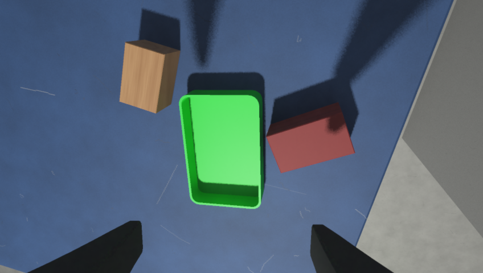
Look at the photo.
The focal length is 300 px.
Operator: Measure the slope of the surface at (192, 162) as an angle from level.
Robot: 90 deg.
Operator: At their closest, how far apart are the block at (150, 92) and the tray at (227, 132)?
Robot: 1.1cm.
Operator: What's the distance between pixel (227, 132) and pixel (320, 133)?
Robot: 7.1cm.
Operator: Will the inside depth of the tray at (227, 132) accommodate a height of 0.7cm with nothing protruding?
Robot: Yes.
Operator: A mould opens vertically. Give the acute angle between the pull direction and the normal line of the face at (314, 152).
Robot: 0 deg.
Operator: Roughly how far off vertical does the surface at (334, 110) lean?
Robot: 0 deg.
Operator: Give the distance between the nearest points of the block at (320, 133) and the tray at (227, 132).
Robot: 0.5cm.
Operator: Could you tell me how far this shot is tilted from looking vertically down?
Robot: 24 deg.
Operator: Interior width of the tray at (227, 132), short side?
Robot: 5.3cm.
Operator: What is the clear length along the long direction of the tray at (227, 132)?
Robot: 8.5cm.
